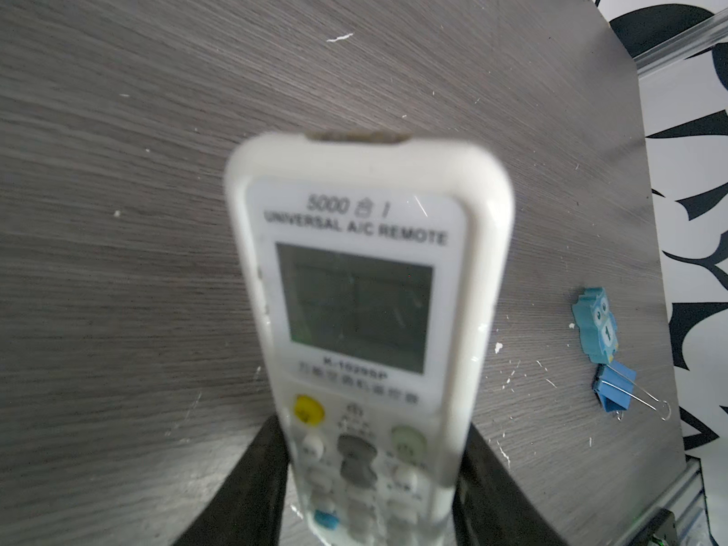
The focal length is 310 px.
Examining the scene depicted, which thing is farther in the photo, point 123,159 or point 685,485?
point 685,485

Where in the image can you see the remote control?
(366,284)

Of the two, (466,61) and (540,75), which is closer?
(466,61)

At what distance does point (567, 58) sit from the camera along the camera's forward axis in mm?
400

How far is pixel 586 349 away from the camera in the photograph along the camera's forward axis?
0.336m

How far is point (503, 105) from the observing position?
0.961 feet

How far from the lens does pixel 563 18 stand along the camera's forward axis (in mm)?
403

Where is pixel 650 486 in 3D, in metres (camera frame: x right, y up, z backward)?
(0.374, -0.260, -0.407)

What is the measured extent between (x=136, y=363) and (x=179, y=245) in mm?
46

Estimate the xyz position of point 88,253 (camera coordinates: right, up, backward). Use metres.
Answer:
(-0.103, 0.007, -0.115)

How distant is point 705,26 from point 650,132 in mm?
179

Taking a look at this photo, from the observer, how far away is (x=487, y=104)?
0.277 m

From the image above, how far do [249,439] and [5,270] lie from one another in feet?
0.348

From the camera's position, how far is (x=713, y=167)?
0.548 meters

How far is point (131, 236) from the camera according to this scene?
0.123 meters

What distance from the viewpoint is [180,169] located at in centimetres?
13.4

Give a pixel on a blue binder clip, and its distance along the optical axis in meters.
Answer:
(615, 385), 0.339 meters

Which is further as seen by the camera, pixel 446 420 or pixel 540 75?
pixel 540 75

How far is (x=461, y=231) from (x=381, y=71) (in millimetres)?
203
